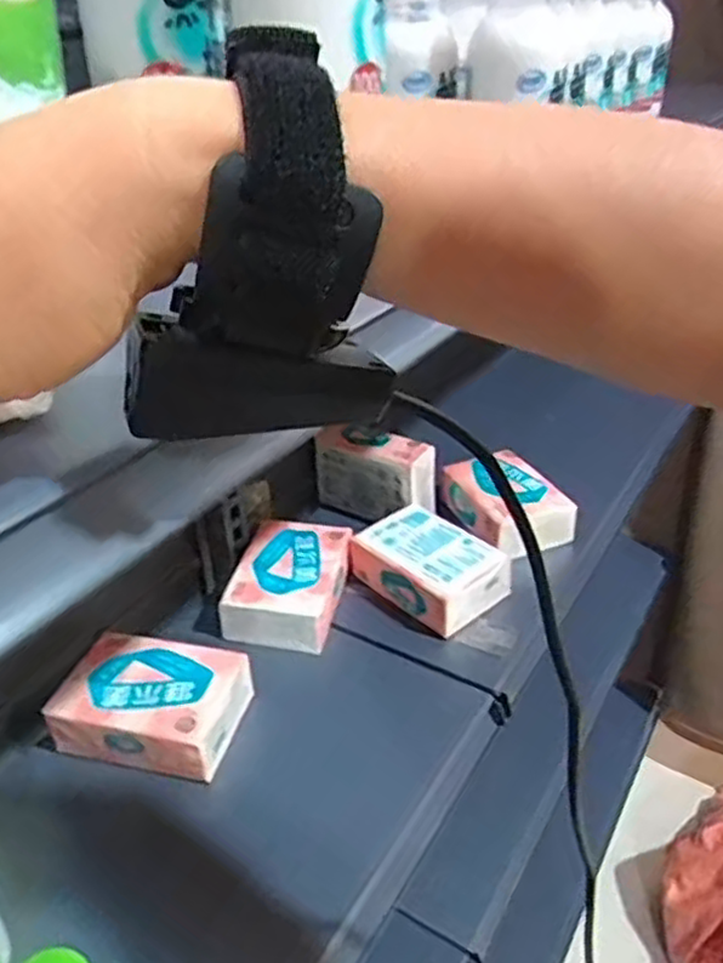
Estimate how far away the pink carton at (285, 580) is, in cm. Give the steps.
Opposite edges: (292, 521), (273, 648)
True size ≈ 12.3 cm
Size in pixels = √((292 - 273)² + (648 - 521)²) = 128 px
Focal length ≈ 770 px
Depth = focal length · true size / size in pixels = 770 · 12.3 / 128 = 74.0 cm
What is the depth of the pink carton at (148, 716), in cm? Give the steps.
Opposite edges: (61, 685), (240, 722)
True size ≈ 14.7 cm
Size in pixels = √((240 - 61)² + (722 - 685)²) = 183 px
Depth = focal length · true size / size in pixels = 770 · 14.7 / 183 = 61.9 cm
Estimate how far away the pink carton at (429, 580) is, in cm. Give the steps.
Opposite edges: (367, 527), (492, 608)
True size ≈ 14.6 cm
Size in pixels = √((492 - 367)² + (608 - 527)²) = 149 px
Depth = focal length · true size / size in pixels = 770 · 14.6 / 149 = 75.4 cm
